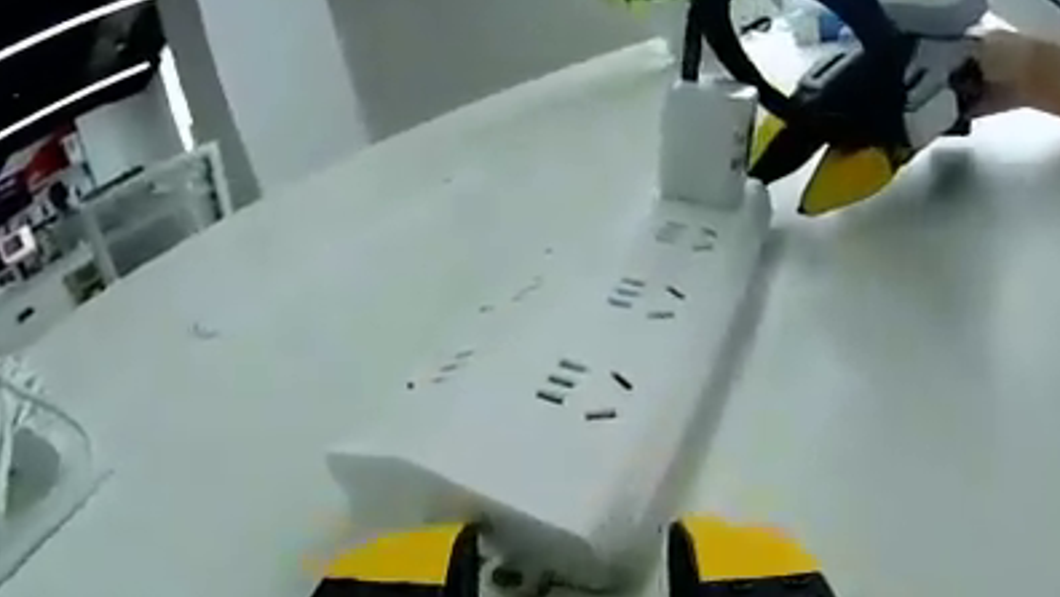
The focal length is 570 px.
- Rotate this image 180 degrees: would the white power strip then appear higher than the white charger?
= yes
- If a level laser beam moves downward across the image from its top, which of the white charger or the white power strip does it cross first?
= the white charger
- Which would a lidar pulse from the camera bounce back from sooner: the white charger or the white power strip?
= the white power strip
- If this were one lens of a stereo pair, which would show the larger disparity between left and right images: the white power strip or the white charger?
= the white power strip
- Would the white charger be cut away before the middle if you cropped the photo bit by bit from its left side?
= no
